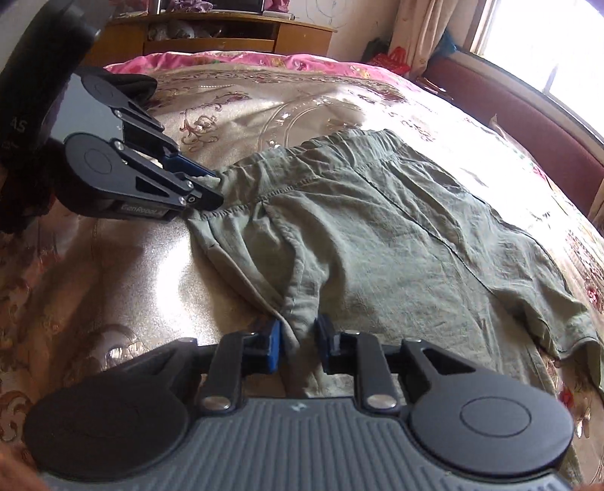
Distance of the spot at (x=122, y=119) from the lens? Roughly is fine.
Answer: Approximately 0.15 meters.
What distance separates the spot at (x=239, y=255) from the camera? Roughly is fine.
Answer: Approximately 0.16 meters.
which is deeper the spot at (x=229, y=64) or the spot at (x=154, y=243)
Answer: The spot at (x=229, y=64).
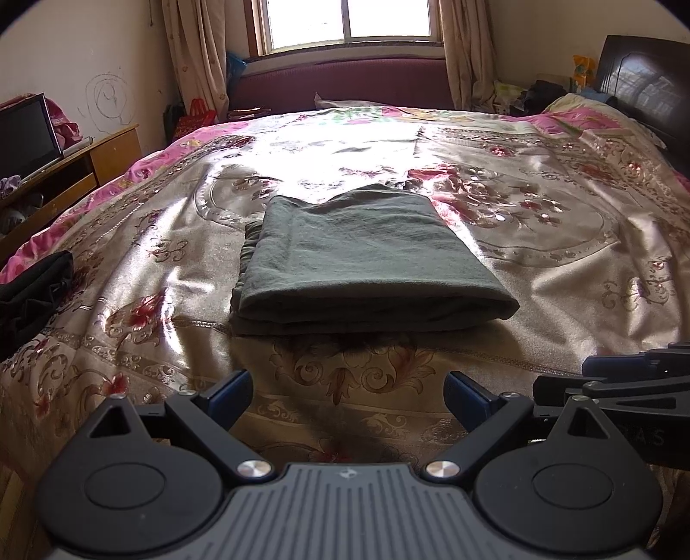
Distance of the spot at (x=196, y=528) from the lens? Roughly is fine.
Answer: Approximately 0.04 meters.
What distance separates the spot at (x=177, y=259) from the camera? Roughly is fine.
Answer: Approximately 0.35 meters.
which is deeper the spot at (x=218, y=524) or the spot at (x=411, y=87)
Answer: The spot at (x=411, y=87).
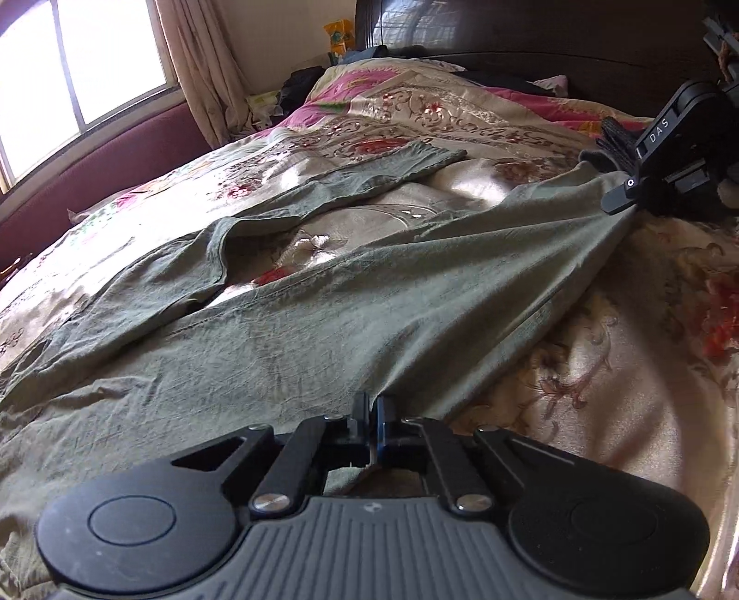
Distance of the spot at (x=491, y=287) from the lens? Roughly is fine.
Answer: Approximately 0.18 meters.
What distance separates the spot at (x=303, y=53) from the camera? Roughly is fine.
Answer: Approximately 1.64 meters.
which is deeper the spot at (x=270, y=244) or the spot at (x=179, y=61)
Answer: The spot at (x=179, y=61).
